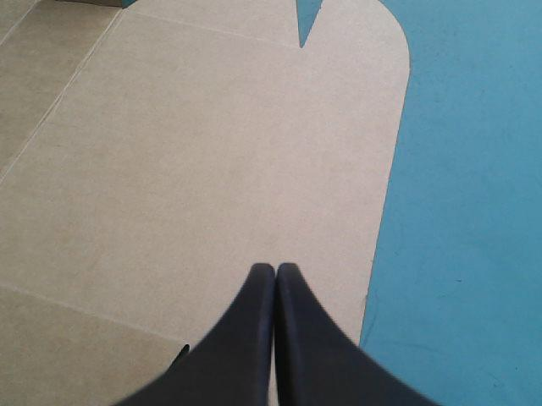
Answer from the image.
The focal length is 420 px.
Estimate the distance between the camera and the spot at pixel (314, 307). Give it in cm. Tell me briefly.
About 9.3 centimeters.

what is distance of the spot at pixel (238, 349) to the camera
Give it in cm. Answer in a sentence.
It's roughly 7.6 centimeters from the lens.

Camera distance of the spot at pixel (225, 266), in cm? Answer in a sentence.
The camera is 28.5 centimeters from the spot at pixel (225, 266).

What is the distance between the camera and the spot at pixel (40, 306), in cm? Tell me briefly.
About 26.9 centimeters from the camera.

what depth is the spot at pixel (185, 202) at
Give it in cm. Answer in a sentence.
It's about 30.9 centimeters away.

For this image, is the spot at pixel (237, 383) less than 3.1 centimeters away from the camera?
No

